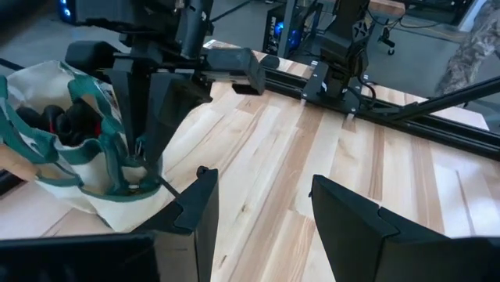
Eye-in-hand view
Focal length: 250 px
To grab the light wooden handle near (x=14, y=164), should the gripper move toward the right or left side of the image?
Left
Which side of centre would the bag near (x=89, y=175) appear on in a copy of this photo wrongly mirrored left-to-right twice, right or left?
Left
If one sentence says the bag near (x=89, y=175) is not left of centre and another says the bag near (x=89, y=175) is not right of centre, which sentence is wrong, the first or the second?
The first
